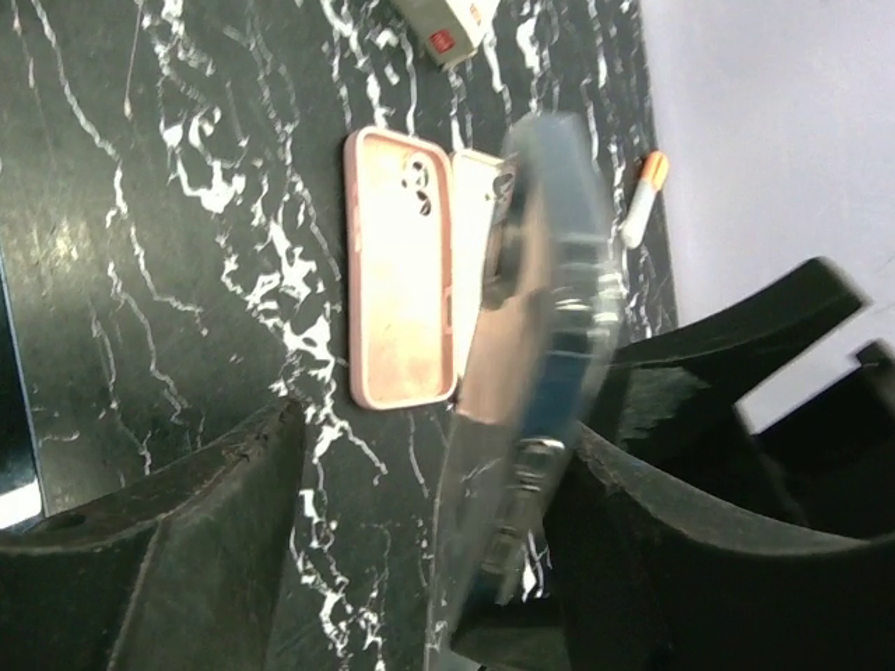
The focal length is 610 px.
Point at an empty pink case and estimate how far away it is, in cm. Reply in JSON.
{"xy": [400, 273], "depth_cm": 34.5}
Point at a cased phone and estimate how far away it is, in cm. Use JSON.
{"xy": [536, 350], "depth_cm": 8.9}
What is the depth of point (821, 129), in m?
0.58
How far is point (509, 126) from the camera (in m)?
0.44
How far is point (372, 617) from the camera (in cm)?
32.8
